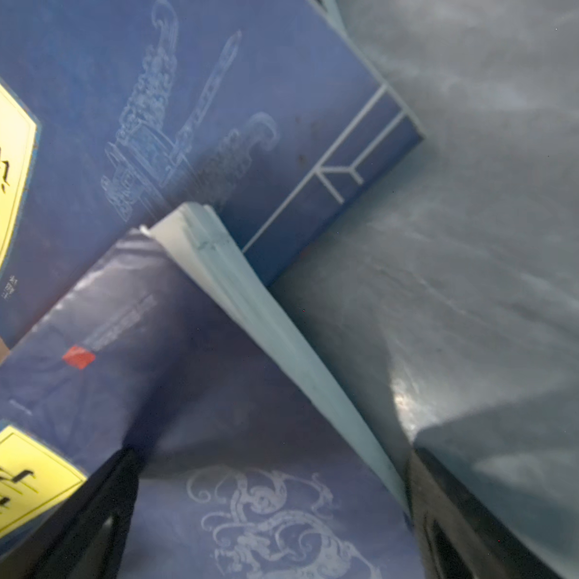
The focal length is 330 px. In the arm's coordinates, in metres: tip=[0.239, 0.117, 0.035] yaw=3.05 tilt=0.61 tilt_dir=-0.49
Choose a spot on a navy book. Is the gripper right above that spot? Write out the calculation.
Navy book: pixel (117, 111)
Where the gripper would land: (265, 466)
Offset right in the picture ≈ -0.044 m
Offset up in the picture ≈ 0.092 m
Picture right, in the arm's axes = (cos(yaw), sin(yaw)) = (cos(3.05), sin(3.05)) = (-0.996, 0.091)
Picture up, in the arm's axes = (-sin(yaw), cos(yaw)) = (-0.091, -0.996)
Move = offset right * picture right + offset up * picture up = -0.044 * (-0.996, 0.091) + 0.092 * (-0.091, -0.996) = (0.035, -0.096) m
Target = tip + move = (0.239, 0.117) + (0.035, -0.096) = (0.274, 0.021) m
Distance to move = sqrt(0.035^2 + (-0.096)^2) = 0.102 m
Lined up (within 0.02 m)? 0.102 >= 0.02, so no
